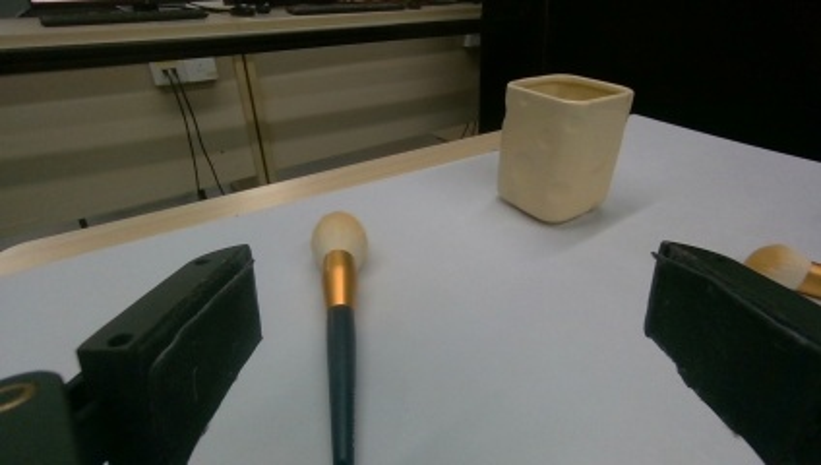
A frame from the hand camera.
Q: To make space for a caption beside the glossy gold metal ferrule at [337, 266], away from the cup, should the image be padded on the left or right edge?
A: left
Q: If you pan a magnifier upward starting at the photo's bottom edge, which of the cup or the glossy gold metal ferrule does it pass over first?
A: the glossy gold metal ferrule
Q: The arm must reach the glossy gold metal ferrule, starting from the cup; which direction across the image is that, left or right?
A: left
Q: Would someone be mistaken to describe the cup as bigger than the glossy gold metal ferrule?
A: no
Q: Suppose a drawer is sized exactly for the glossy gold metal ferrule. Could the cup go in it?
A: no
